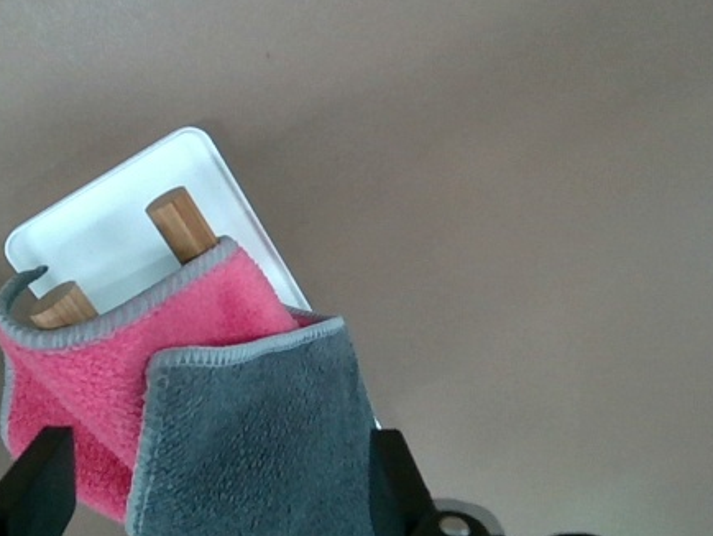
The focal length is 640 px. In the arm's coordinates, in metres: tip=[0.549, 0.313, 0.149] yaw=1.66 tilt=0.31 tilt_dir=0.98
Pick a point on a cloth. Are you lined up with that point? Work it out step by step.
Cloth: pixel (258, 451)
Spot straight below the gripper: (211, 414)
Error right in the picture ≈ 0.014 m
Error up in the picture ≈ -0.018 m
Picture right, in the arm's axes = (cos(yaw), sin(yaw)) = (cos(1.66), sin(1.66)) = (-0.089, 0.996)
Picture up, in the arm's axes = (-sin(yaw), cos(yaw)) = (-0.996, -0.089)
Move = error right * picture right + error up * picture up = 0.014 * (-0.089, 0.996) + (-0.018) * (-0.996, -0.089) = (0.017, 0.016) m
New position = tip + move = (0.549, 0.313) + (0.017, 0.016) = (0.566, 0.329) m
Distance to move = sqrt(0.017^2 + 0.016^2) = 0.023 m
Lined up (within 0.02 m)? 0.023 >= 0.02, so no
